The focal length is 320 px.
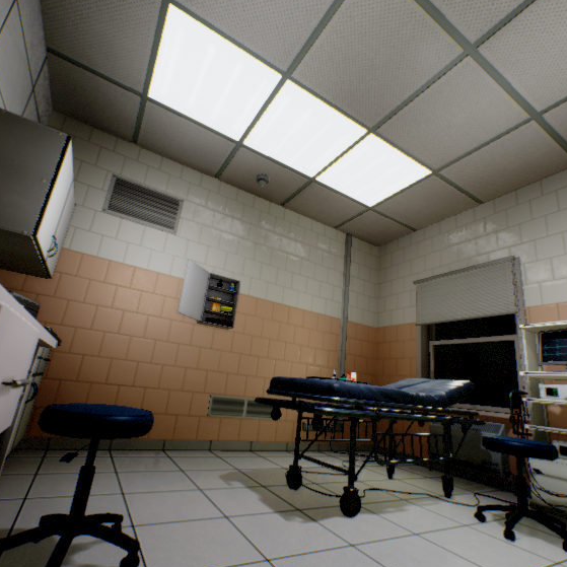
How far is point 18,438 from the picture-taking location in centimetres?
246

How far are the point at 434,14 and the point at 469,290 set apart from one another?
286 cm

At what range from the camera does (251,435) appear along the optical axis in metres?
3.82

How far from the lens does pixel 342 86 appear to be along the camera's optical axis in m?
2.88

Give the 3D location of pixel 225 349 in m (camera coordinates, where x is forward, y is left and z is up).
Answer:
(3.90, 0.70, -0.80)

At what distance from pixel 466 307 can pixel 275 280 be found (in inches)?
95.8

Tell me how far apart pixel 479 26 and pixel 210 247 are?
10.4ft

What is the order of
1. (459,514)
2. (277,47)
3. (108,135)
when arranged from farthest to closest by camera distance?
1. (108,135)
2. (277,47)
3. (459,514)

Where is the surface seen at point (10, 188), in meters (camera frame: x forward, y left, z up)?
(2.12, 1.75, 0.61)

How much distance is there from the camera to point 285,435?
4.04 m

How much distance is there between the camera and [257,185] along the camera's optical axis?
4370 mm

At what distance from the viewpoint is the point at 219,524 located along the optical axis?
67.0 inches

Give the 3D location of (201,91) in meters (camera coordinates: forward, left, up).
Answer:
(3.09, 0.76, 1.77)

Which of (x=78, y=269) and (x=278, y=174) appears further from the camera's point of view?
(x=278, y=174)

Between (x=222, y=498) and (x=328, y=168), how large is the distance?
3459 mm

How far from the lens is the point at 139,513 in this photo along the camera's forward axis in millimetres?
1733

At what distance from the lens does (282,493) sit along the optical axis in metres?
2.34

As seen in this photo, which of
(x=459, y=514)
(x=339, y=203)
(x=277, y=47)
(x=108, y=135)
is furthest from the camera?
(x=339, y=203)

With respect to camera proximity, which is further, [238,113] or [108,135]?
[108,135]

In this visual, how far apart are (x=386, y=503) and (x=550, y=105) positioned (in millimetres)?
3549

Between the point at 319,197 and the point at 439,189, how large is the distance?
1.51 meters

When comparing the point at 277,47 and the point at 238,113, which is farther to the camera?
the point at 238,113

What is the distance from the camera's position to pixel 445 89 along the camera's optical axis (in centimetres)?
279
